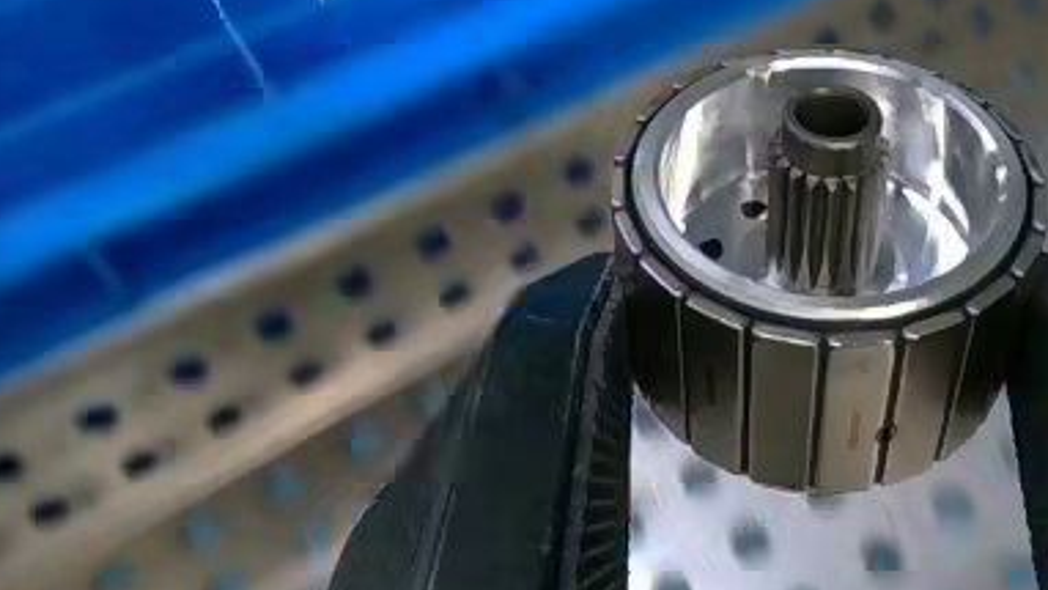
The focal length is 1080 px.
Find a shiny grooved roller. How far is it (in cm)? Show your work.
Position in the image: (832, 209)
Edges: (829, 50), (829, 489)
Span in the image = 489 - 50 = 439 px
Actual span: about 3.9 cm
Depth = focal length * actual span / span in the image = 1080 * 3.9 / 439 = 9.6 cm
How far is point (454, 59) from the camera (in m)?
0.181
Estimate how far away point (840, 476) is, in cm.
9.1
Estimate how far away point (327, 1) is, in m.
0.230
